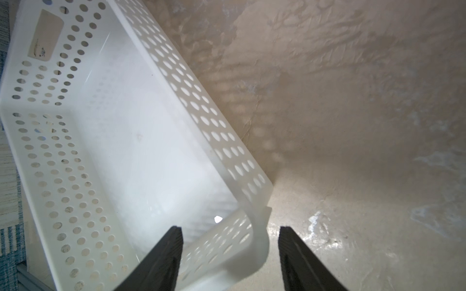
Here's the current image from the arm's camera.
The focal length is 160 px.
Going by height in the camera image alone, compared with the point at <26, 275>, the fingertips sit higher.
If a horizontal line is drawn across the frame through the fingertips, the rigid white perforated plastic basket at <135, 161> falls above it.
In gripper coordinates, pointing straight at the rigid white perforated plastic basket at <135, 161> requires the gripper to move down.
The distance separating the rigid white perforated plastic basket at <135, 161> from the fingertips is 0.195 m.
